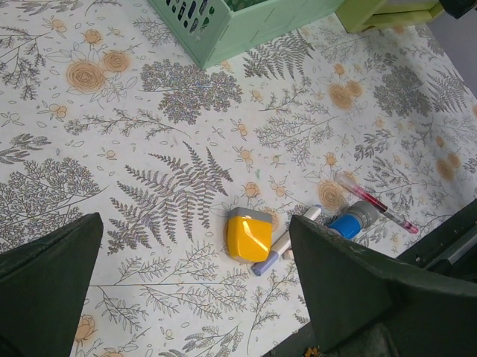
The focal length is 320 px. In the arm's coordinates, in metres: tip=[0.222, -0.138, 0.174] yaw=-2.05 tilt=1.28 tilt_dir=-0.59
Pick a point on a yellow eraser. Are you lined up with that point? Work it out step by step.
Yellow eraser: pixel (249, 233)
Going straight down, the gripper lands at: (131, 266)
Offset right in the image ≈ 0.111 m
Offset up in the image ≈ 0.035 m
Image right, in the arm's axes = (cos(yaw), sin(yaw)) = (cos(-2.05), sin(-2.05)) = (-0.461, -0.887)
Image up, in the arm's axes = (-sin(yaw), cos(yaw)) = (0.887, -0.461)
Move = offset right × image right + offset up × image up = 0.111 × (-0.461, -0.887) + 0.035 × (0.887, -0.461) = (-0.020, -0.115) m
Goal = tip + move = (0.222, -0.138) + (-0.020, -0.115) = (0.202, -0.253) m
Length of the move = √((-0.020)² + (-0.115)²) = 0.117 m
Lined up (within 0.02 m)? 0.117 ≥ 0.02, so no
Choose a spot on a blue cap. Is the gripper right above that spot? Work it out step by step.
Blue cap: pixel (345, 224)
Going straight down, the gripper lands at: (131, 266)
Offset right in the image ≈ 0.238 m
Offset up in the image ≈ 0.055 m
Image right, in the arm's axes = (cos(yaw), sin(yaw)) = (cos(-2.05), sin(-2.05)) = (-0.461, -0.887)
Image up, in the arm's axes = (-sin(yaw), cos(yaw)) = (0.887, -0.461)
Move = offset right × image right + offset up × image up = 0.238 × (-0.461, -0.887) + 0.055 × (0.887, -0.461) = (-0.061, -0.236) m
Goal = tip + move = (0.222, -0.138) + (-0.061, -0.236) = (0.161, -0.374) m
Length of the move = √((-0.061)² + (-0.236)²) = 0.244 m
Lined up (within 0.02 m)? 0.244 ≥ 0.02, so no
